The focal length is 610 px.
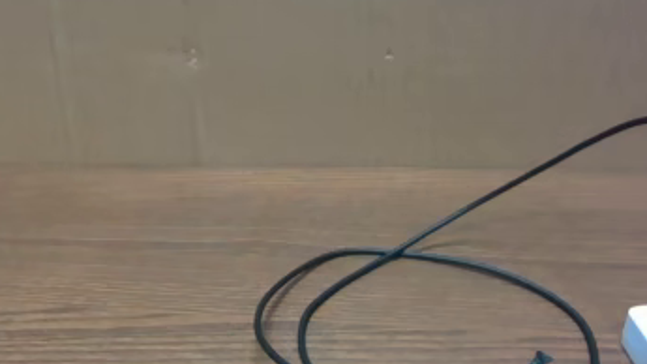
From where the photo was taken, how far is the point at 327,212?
1.798 feet

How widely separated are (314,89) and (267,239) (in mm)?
178

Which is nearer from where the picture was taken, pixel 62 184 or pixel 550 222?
pixel 550 222

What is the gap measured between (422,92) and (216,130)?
209mm

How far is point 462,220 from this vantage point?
0.539 meters

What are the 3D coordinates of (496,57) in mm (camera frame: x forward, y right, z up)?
(593, 155, 114)

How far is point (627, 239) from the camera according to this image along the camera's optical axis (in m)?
0.510

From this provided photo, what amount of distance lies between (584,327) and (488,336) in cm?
6.0

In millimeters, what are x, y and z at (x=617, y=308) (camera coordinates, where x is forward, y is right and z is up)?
(428, 188, -82)

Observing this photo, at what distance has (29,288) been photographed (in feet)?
1.436

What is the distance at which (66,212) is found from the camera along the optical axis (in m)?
0.549

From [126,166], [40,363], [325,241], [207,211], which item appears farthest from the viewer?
[126,166]

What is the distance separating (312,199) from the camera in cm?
57.2

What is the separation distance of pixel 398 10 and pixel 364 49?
4.6 cm

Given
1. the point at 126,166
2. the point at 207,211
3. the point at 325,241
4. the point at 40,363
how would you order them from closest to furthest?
the point at 40,363, the point at 325,241, the point at 207,211, the point at 126,166

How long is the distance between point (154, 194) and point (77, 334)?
0.715 feet

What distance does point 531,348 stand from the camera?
39.1cm

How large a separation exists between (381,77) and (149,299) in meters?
0.313

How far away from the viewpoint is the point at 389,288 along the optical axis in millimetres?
446

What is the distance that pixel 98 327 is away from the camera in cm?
39.7

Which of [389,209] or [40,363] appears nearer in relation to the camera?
[40,363]

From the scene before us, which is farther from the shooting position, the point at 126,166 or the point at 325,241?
the point at 126,166

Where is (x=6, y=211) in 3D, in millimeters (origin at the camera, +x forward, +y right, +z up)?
(553, -308, -28)
